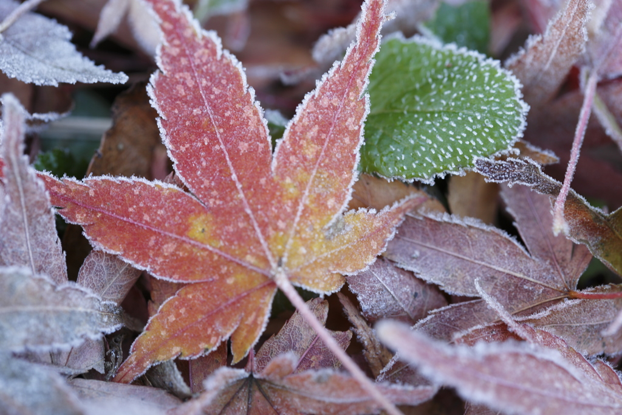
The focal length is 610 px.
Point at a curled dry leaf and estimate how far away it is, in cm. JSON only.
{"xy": [294, 379], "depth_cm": 7.5}
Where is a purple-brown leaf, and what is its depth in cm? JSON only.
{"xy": [393, 293], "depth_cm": 8.7}
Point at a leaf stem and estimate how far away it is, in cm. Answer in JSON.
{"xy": [575, 151], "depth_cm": 8.3}
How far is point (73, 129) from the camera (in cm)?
11.4
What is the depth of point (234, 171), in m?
0.08
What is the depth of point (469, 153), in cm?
8.5
